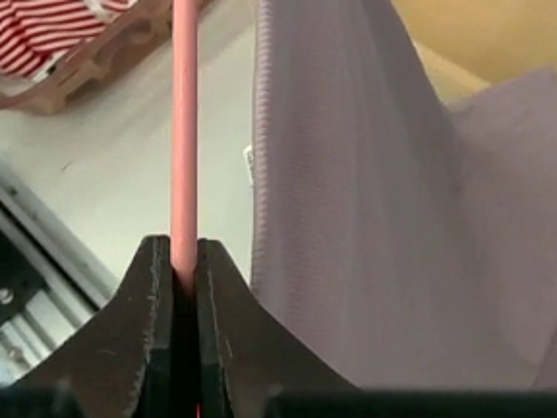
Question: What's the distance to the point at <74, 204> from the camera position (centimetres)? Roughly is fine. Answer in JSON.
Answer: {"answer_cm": 72}

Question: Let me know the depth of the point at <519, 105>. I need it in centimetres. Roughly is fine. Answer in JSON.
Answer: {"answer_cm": 60}

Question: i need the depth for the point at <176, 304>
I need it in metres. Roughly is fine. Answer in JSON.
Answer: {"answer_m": 0.11}

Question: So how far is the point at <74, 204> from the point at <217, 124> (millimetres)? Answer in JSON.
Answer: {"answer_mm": 159}

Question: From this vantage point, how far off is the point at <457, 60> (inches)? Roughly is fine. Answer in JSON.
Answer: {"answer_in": 27}

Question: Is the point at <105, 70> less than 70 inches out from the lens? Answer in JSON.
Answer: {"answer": true}

